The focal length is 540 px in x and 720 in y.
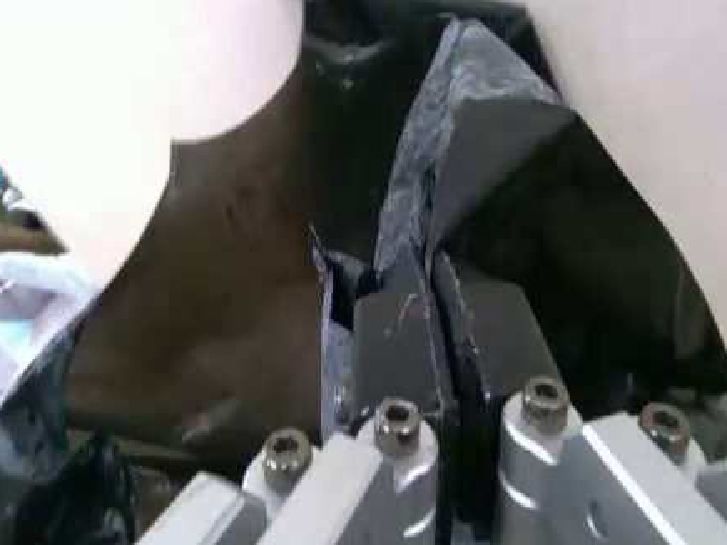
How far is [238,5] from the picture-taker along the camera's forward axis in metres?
0.558

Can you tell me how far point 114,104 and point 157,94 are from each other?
0.216ft

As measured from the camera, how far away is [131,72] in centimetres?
62.7

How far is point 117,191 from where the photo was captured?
72.5 cm

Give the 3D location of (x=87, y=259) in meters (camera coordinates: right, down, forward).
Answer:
(-0.413, -0.014, 0.805)

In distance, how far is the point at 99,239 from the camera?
0.781 metres

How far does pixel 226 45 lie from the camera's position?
583mm

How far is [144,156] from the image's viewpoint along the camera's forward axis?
2.248 ft

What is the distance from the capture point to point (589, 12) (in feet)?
1.590

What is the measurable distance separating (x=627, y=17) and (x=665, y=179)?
137 mm

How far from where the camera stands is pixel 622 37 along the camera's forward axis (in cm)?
48.7

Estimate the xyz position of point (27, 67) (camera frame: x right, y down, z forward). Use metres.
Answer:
(-0.412, -0.188, 0.656)

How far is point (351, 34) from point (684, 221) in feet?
1.218

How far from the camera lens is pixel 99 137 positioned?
2.250 ft

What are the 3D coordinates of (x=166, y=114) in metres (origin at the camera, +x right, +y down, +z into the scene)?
(-0.237, -0.142, 0.646)
